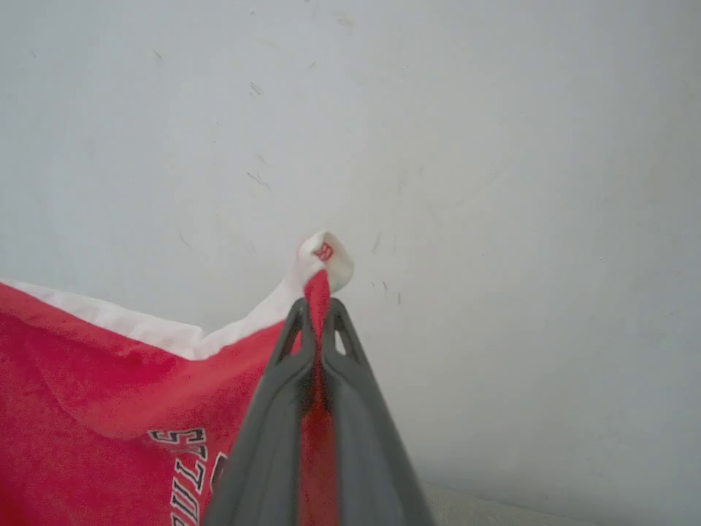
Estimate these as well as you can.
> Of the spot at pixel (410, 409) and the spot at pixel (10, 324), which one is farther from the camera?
the spot at pixel (410, 409)
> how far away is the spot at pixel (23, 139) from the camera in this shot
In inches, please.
18.1 inches
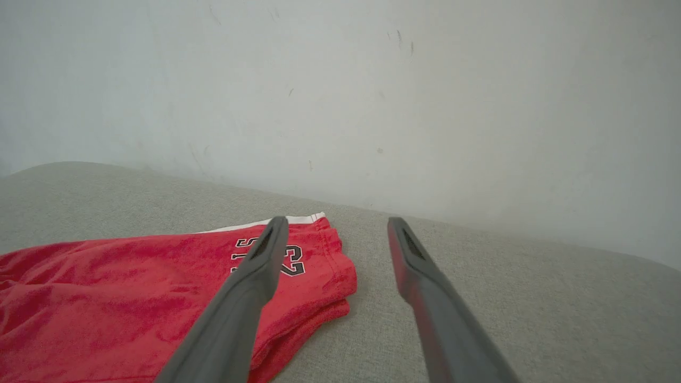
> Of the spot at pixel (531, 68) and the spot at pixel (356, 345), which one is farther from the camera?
the spot at pixel (531, 68)
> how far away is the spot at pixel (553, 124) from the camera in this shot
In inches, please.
12.8 inches
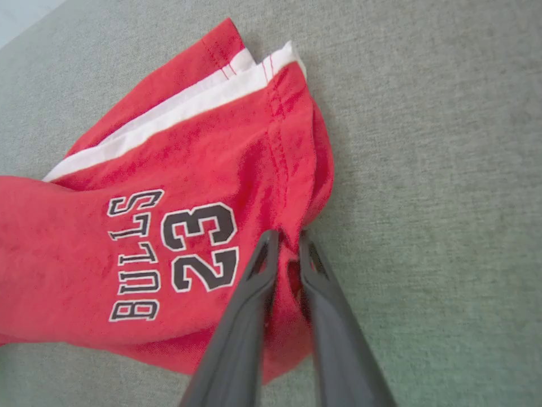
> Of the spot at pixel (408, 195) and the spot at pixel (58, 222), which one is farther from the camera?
the spot at pixel (58, 222)
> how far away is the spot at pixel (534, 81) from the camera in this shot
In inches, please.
3.7 inches
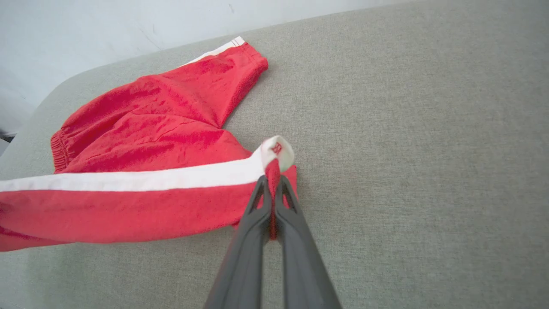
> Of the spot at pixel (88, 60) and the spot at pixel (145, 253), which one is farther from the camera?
the spot at pixel (88, 60)
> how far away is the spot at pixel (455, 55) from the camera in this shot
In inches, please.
9.1 inches
